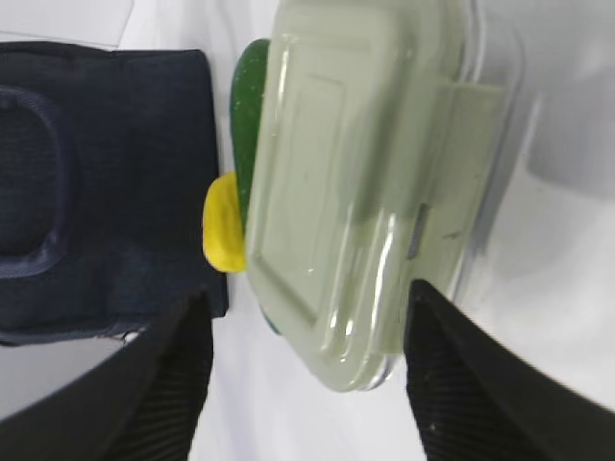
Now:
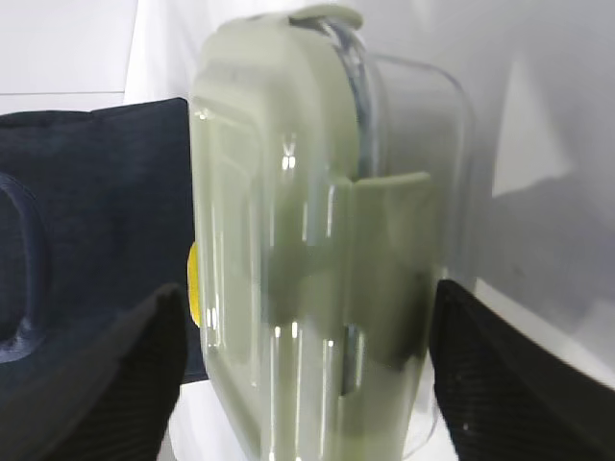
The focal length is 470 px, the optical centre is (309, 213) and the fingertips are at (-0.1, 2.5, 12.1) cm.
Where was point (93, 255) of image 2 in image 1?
[111, 186]
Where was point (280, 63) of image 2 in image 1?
out of view
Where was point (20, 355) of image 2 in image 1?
[40, 269]
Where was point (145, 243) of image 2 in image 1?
[161, 181]
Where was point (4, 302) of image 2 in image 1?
[21, 220]
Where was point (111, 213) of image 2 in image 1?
[130, 148]
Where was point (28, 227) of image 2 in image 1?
[61, 147]
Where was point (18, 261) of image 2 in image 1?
[41, 183]
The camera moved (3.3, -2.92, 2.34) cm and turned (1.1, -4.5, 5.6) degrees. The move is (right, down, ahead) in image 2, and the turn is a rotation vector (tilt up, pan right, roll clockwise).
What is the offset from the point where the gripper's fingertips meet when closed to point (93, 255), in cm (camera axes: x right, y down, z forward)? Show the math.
Match in image 1: (111, 186)
Lens distortion: small
Corrected for the turn = (111, 186) rotated by (-1.1, 4.5, -5.6) degrees = (152, 213)
Shift in x = 152 - 93 = 59 px
Pixels from centre = 152 - 309 = -157 px
Depth = (focal length * move right - pixels from centre * move ahead) / shift = (470 * 3.3 - (-157) * 2.34) / 59 = (1551 - (-367.38)) / 59 = 1918.38 / 59 = 32.5 cm
Right of the camera = (x - centre x) * depth / focal length = (93 - 309) * 32.5 / 470 = -14.9 cm
Down from the camera = (y - centre y) * depth / focal length = (255 - 213) * 32.5 / 470 = 2.9 cm
Offset = (right, down, depth) - fingertips = (-14.9, 2.9, 32.5) - (-0.1, 2.5, 12.1) = (-14.8, 0.4, 20.4) cm
Between the fingers? no
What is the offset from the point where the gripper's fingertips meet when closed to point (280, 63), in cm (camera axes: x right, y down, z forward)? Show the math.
Match in image 1: out of view, so can't triangulate
Depth ~ 10.6 cm
Right of the camera = (x - centre x) * depth / focal length = (280 - 309) * 10.6 / 470 = -0.7 cm
Down from the camera = (y - centre y) * depth / focal length = (63 - 213) * 10.6 / 470 = -3.4 cm
Offset = (right, down, depth) - fingertips = (-0.7, -3.4, 10.6) - (-0.1, 2.5, 12.1) = (-0.6, -5.9, -1.5) cm
Between the fingers? no
